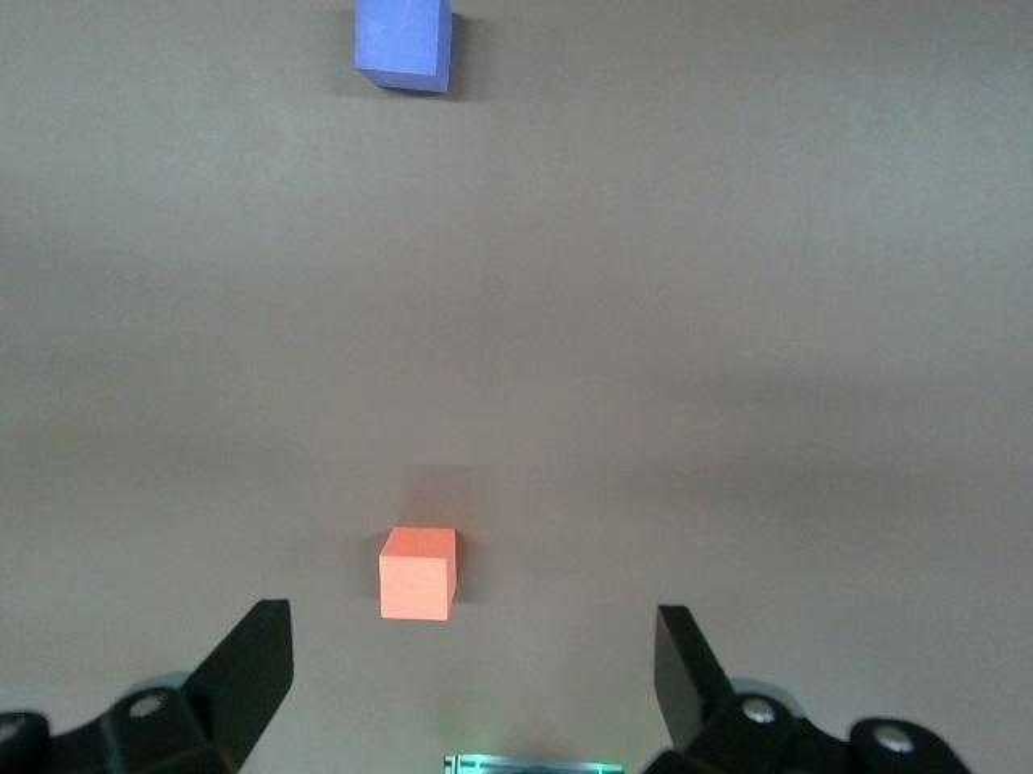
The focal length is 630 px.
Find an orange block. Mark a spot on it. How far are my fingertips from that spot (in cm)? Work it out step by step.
Where the fingertips would meet: pixel (479, 616), depth ≈ 16.4 cm
Orange block: pixel (417, 557), depth ≈ 55.6 cm
Forward = object depth - fingertip depth = 55.6 - 16.4 = 39.2 cm
Right of the fingertips ≈ -8.1 cm
Down from the fingertips ≈ 9.0 cm
Straight-line distance = √(forward² + right² + down²) = √(39.2² + (-8.1)² + 9.0²) = 41.0 cm
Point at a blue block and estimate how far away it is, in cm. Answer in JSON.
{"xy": [404, 36], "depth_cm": 43.7}
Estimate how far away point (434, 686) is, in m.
0.66
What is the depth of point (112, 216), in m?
0.54
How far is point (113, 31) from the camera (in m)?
0.50
